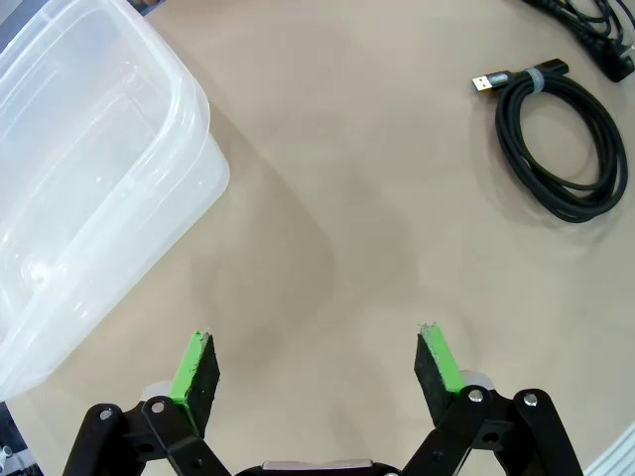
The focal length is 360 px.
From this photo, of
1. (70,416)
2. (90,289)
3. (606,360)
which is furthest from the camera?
(70,416)

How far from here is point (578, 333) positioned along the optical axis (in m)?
0.21

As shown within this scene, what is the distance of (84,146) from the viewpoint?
27.5cm

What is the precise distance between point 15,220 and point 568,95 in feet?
1.73

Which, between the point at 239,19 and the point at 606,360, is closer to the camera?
the point at 606,360

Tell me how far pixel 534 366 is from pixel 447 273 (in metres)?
0.10

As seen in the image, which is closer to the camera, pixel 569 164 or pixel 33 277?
pixel 569 164

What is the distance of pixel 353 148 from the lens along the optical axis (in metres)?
0.25

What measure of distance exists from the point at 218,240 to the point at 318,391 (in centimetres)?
13.0

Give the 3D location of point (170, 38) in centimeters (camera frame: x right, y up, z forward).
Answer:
(-14.0, 20.0, 28.7)

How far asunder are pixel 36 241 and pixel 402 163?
0.34m

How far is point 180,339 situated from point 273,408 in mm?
87

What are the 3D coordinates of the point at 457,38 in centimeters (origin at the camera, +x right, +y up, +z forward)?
(11.9, 17.4, 25.1)

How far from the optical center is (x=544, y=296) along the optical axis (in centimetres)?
22.3

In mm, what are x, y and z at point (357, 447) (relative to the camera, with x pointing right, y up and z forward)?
(30, -145, 229)

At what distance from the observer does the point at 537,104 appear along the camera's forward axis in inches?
9.29

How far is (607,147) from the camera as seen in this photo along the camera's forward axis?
209 millimetres

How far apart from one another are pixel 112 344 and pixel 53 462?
189 millimetres

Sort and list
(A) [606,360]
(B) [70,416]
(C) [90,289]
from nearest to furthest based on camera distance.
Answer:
(C) [90,289] → (A) [606,360] → (B) [70,416]

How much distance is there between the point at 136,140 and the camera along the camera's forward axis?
269 millimetres

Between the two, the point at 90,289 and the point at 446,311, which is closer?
the point at 90,289

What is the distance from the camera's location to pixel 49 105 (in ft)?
0.79

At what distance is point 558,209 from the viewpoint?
206 mm
